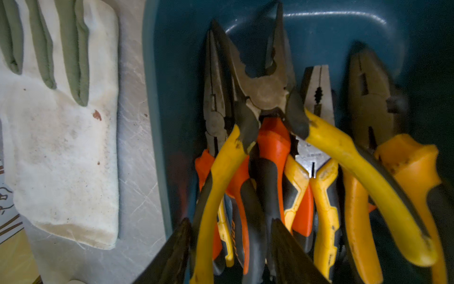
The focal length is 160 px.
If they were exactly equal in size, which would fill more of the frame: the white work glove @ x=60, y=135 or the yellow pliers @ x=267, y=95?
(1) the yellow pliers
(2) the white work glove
1
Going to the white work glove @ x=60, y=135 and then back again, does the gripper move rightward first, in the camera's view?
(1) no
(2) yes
1
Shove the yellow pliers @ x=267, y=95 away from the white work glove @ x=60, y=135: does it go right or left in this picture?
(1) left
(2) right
2
